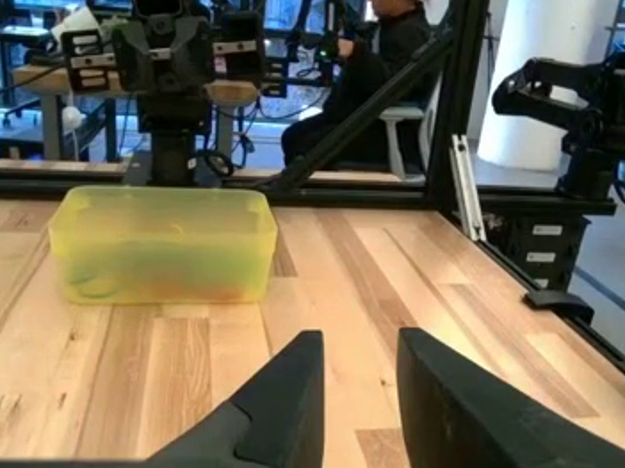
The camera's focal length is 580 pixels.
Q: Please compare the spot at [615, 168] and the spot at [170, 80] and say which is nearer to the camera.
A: Going with the spot at [170, 80].
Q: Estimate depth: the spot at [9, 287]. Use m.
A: I'd say 0.498 metres.
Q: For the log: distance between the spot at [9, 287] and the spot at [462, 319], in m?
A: That's roughly 0.399 metres.
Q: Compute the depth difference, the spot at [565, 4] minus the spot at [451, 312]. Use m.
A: About 3.318 metres further away.
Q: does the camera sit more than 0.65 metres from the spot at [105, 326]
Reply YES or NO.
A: NO
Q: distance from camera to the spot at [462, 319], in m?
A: That's 0.516 metres.
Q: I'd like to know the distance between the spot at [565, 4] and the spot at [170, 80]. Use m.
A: approx 4.010 metres
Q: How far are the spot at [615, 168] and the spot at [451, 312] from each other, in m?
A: About 0.457 metres apart.
